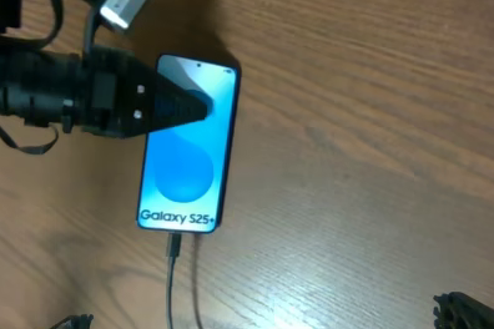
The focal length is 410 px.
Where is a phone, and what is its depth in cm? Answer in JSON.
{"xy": [186, 156], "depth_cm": 36.9}
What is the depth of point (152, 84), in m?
0.324
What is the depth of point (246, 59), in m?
0.376
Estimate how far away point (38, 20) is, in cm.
48.9
